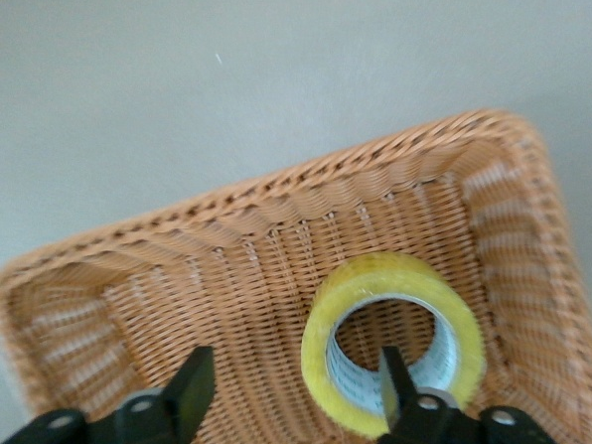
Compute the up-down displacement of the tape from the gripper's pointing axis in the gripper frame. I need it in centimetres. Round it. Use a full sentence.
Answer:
For the arm to point straight at the tape, its up/down shift in the gripper's own frame is 6 centimeters down.
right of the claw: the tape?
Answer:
yes
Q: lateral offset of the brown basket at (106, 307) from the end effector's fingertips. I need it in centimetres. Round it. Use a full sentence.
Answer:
The horizontal offset in the image from the tool tip to the brown basket is 15 centimeters to the left.
